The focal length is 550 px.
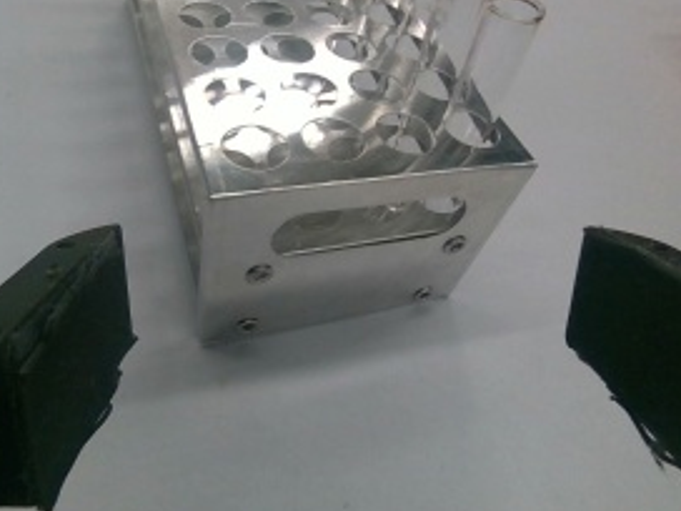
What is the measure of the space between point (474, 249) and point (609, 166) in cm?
14.8

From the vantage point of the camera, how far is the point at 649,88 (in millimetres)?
367

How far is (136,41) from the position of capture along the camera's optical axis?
295mm

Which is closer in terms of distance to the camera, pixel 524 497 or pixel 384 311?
pixel 524 497

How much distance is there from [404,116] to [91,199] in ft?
0.443

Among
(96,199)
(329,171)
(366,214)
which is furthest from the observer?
(96,199)

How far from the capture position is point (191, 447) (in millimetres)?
167

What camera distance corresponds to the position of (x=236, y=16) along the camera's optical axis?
19.0 centimetres

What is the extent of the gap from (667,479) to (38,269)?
0.690ft

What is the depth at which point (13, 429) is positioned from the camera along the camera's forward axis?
0.205ft

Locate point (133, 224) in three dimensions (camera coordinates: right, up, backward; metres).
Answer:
(-0.085, 0.013, -0.216)

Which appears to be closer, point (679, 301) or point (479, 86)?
point (679, 301)

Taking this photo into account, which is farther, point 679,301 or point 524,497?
point 524,497

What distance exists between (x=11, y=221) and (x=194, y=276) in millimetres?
81

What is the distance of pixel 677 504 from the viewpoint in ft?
0.628

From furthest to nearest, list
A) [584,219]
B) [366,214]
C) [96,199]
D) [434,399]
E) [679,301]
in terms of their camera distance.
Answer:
1. [584,219]
2. [96,199]
3. [434,399]
4. [366,214]
5. [679,301]

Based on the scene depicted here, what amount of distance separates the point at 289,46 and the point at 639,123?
0.248m

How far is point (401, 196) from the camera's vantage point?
0.524 feet

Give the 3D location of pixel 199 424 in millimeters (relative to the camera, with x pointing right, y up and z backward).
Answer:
(-46, -54, -172)

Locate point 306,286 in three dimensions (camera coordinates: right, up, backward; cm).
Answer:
(-1.2, -1.0, -18.2)

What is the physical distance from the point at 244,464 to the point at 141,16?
20.9 cm

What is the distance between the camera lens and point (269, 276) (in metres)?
0.170

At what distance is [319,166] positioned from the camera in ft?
0.489
